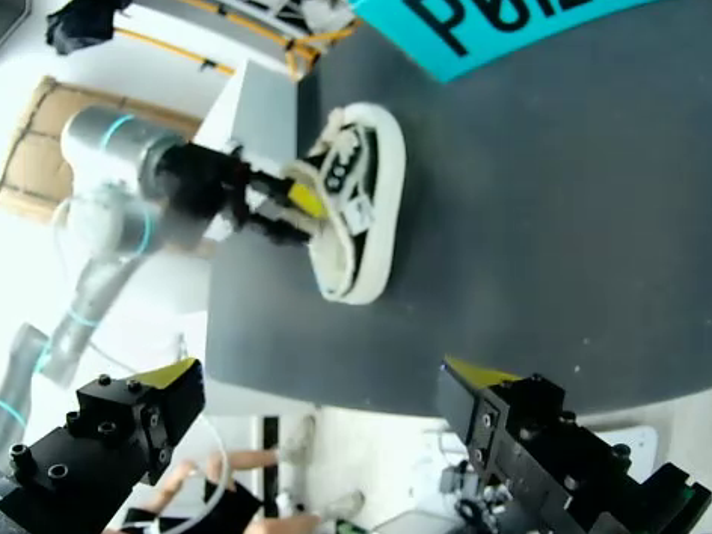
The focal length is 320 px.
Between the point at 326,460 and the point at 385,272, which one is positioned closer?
the point at 385,272

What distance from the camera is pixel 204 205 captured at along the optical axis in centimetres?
29.5

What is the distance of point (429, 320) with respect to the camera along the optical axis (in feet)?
1.00

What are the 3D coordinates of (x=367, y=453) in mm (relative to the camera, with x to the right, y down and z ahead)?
(66, 796, 1206)

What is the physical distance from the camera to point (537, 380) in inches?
3.15

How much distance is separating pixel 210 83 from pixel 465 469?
8.153 ft

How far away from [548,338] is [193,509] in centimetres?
188.1

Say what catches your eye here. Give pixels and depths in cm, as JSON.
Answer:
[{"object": "shoe", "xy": [365, 220], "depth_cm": 33.5}]

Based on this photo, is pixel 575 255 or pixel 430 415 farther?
pixel 430 415

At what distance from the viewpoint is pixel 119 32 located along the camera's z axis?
3.026ft

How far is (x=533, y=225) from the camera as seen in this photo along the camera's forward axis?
0.792ft

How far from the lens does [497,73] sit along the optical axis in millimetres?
281

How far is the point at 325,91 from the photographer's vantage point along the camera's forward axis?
0.55 metres

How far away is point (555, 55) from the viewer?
8.86 inches

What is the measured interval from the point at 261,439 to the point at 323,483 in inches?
20.09

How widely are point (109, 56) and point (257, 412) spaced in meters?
2.36

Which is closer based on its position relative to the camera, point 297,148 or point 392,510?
point 297,148

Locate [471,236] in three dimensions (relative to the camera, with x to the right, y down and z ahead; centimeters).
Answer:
(10.9, -2.8, 28.7)
